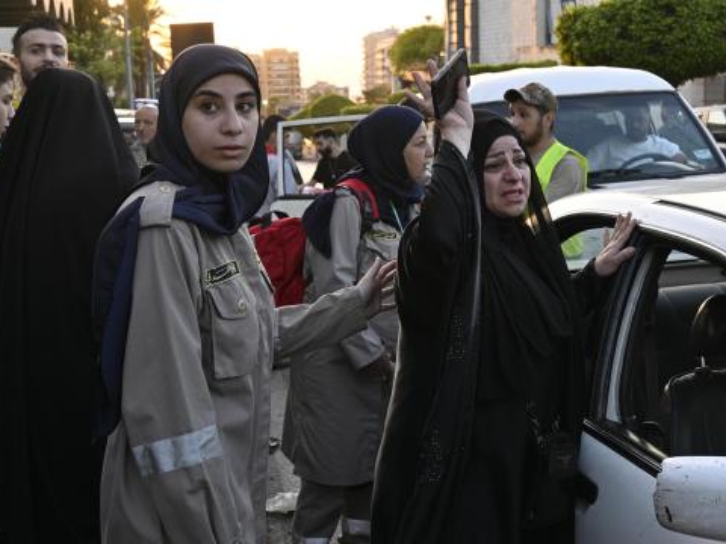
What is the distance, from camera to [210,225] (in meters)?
2.80

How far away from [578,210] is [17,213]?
170 cm

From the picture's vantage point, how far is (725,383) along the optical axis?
3139 millimetres

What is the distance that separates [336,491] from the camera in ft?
15.4

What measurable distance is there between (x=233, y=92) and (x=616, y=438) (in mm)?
1297

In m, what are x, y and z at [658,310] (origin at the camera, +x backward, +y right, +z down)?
(-3.67, 0.93, 0.12)

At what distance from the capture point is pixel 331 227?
457 cm

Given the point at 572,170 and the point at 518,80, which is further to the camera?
the point at 518,80

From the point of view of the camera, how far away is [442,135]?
3.05 meters

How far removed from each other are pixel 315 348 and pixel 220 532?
34.8 inches

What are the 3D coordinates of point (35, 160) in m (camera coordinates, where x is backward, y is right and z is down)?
(-3.48, -0.97, -0.33)

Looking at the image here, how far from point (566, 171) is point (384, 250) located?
6.32 feet

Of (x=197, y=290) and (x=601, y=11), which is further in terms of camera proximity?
(x=601, y=11)

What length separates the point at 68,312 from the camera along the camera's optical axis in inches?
138

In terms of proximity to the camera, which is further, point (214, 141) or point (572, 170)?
point (572, 170)

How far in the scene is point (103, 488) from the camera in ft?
9.07

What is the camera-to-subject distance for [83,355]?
3.52 m

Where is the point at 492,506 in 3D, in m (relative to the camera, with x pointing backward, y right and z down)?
(-3.02, 0.33, 0.61)

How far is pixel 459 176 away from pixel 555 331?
475 millimetres

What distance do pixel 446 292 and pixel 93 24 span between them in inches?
2764

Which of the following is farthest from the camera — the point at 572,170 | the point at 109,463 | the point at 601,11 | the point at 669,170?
the point at 601,11

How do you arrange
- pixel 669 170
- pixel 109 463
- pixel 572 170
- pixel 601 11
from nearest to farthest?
1. pixel 109 463
2. pixel 572 170
3. pixel 669 170
4. pixel 601 11

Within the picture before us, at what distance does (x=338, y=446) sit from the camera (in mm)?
4563
